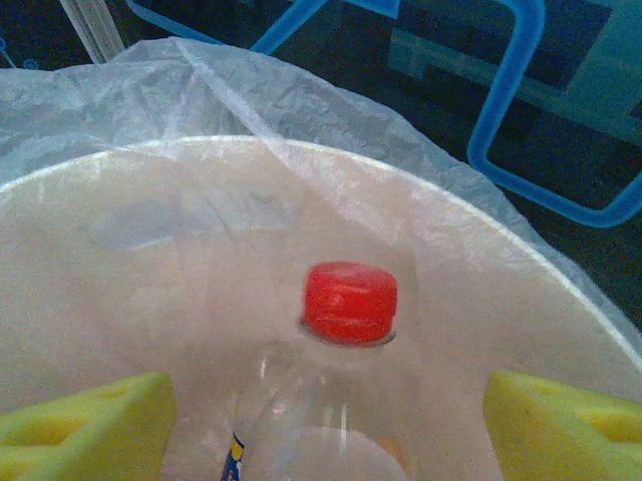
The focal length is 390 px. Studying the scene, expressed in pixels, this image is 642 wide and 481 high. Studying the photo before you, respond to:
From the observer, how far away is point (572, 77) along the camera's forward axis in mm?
253

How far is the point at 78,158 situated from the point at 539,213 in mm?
341

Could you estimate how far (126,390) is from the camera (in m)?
0.079

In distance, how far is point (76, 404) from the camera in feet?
0.237

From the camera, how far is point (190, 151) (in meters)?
0.134

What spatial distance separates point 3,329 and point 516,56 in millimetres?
322

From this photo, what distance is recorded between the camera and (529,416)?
75 mm

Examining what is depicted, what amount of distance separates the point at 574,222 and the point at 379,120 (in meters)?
0.272

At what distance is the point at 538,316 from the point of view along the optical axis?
12.4cm

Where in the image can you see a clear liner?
[301,90]

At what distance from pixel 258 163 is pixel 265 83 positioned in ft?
0.089

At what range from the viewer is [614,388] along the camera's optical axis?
0.364ft

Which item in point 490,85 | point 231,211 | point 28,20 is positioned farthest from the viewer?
point 28,20

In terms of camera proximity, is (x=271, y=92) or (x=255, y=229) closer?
(x=271, y=92)

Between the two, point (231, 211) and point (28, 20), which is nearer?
point (231, 211)

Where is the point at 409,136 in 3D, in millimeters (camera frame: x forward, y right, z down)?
(131, 29, -36)

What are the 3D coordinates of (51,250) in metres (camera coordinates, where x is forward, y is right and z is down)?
(0.150, -0.105, 0.002)

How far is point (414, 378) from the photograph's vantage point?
201 millimetres
